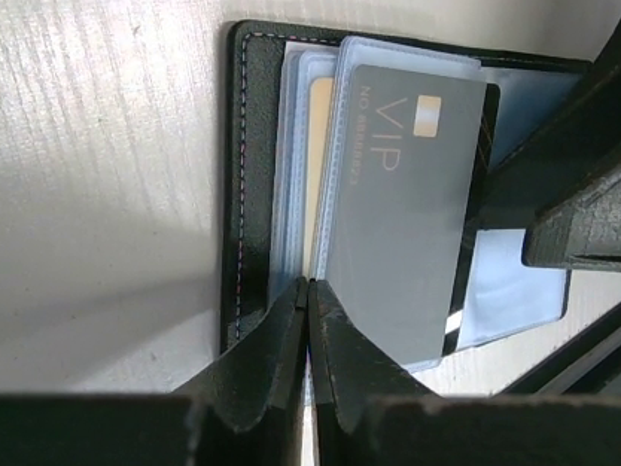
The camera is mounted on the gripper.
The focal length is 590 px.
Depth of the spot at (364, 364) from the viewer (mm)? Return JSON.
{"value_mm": 90}

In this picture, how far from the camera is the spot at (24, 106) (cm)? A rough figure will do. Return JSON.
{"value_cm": 11}

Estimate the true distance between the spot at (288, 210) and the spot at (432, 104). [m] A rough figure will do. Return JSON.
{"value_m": 0.05}

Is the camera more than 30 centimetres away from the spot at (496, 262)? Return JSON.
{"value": false}

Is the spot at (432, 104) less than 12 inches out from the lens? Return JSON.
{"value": true}

